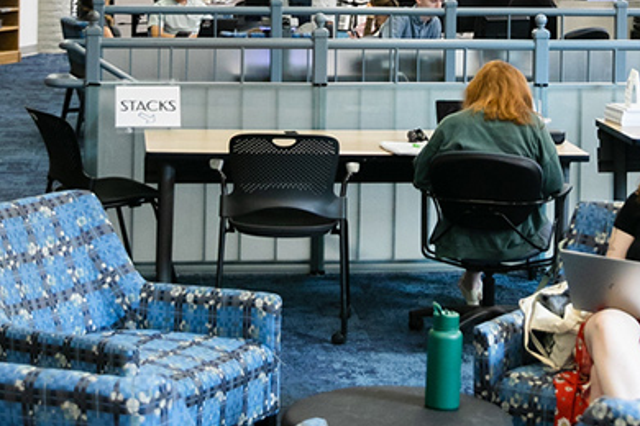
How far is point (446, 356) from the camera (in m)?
4.043
